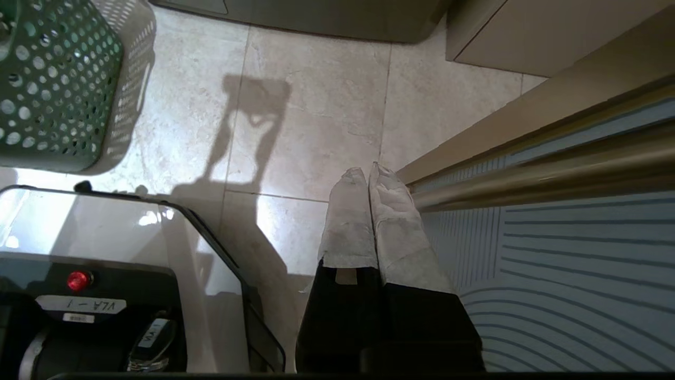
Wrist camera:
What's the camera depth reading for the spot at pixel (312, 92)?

77.9 cm

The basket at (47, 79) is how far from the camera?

52.5 cm

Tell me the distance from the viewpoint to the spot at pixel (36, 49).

49.7 cm

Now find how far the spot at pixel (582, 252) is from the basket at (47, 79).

72.1 cm

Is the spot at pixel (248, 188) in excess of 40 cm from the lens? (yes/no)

yes

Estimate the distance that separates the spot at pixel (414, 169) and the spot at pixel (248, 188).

36.3 cm

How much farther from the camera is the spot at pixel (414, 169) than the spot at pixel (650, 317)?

42.7 cm

